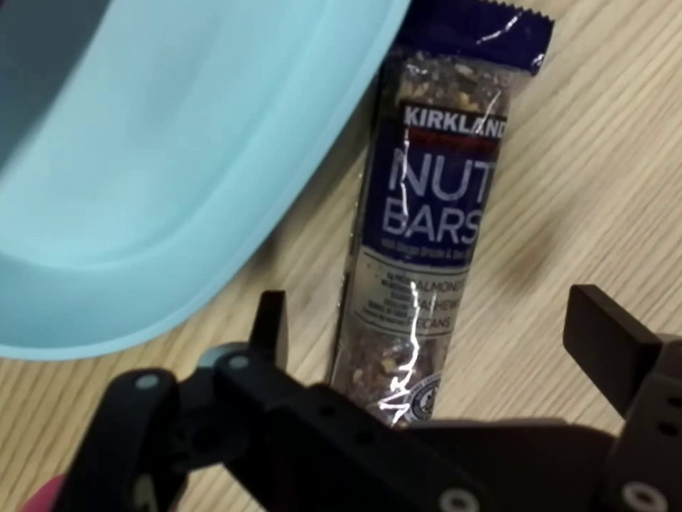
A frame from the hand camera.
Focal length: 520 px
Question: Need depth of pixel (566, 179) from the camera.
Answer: Approx. 169 mm.

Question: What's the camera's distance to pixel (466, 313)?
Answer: Approx. 183 mm.

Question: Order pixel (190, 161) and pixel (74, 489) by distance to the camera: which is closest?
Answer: Pixel (74, 489).

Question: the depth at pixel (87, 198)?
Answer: Approx. 155 mm.

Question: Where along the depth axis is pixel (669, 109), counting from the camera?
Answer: Approx. 165 mm.

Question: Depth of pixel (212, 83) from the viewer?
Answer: Approx. 148 mm.

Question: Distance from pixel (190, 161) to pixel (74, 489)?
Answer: Approx. 100 mm.

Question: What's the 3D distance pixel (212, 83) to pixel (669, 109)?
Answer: Approx. 141 mm.

